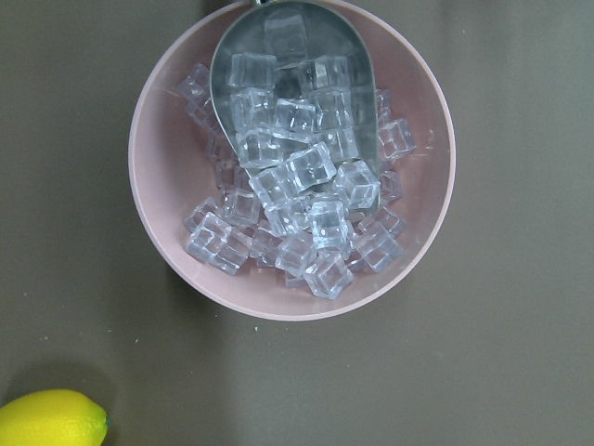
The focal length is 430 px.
Prompt: What's the depth of the spot at x=424, y=370 in this frame?
Response: The camera is 36.9 cm from the spot at x=424, y=370.

Prompt: Based on this photo, what's the distance between the spot at x=524, y=109 and the spot at x=99, y=423?
Response: They're about 43.3 cm apart.

Prompt: Depth estimate for the spot at x=524, y=109, please.
Response: Estimated at 36.7 cm.

Prompt: In terms of depth, which comes first from the camera: the spot at x=99, y=423 or the spot at x=355, y=124?
Response: Closer: the spot at x=355, y=124

Prompt: Measure how far the spot at x=528, y=152 and the spot at x=338, y=147 are from each other.
Response: I get 19.7 cm.

Prompt: What distance separates the spot at x=294, y=158 from the spot at x=424, y=370?
Response: Roughly 22.5 cm in a straight line.

Prompt: Does the spot at x=528, y=152 sit beyond the 25 cm mark from the camera? (yes/no)
Response: Yes

